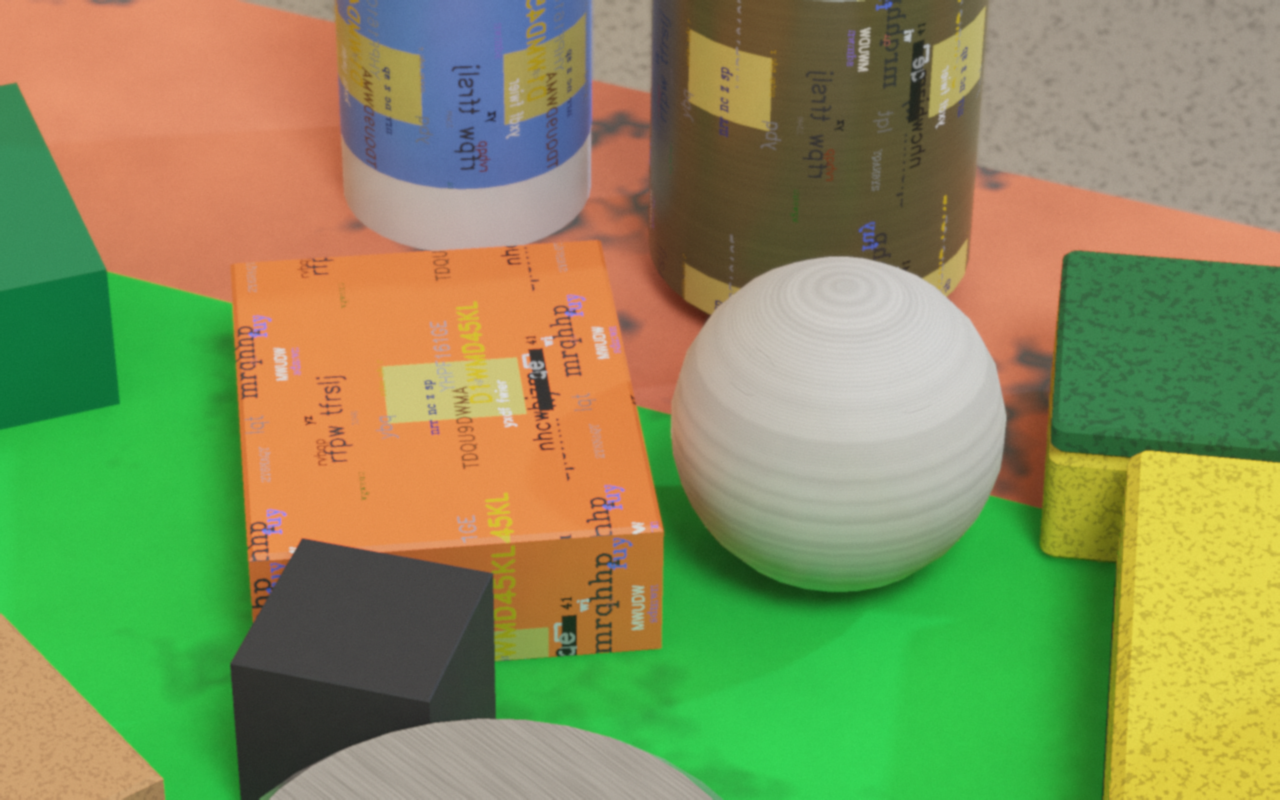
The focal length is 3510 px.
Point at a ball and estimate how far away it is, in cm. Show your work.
Position in the image: (838, 424)
Endpoints: (703, 327), (974, 521)
Size in pixels = √((974 − 703)² + (521 − 327)²) = 333 px
Real size ≈ 5.6 cm
Depth = focal length × real size / size in pixels = 3510 × 5.6 / 333 = 59.0 cm
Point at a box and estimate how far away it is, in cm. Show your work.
Position in the image: (455, 432)
Endpoints: (243, 470), (644, 444)
Size in pixels = √((644 − 243)² + (470 − 444)²) = 402 px
Real size ≈ 6.7 cm
Depth = focal length × real size / size in pixels = 3510 × 6.7 / 402 = 58.5 cm
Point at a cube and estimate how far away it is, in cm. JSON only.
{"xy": [358, 657], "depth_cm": 54.1}
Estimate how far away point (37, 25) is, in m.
0.761
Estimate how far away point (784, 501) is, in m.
0.573
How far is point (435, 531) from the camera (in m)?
0.575
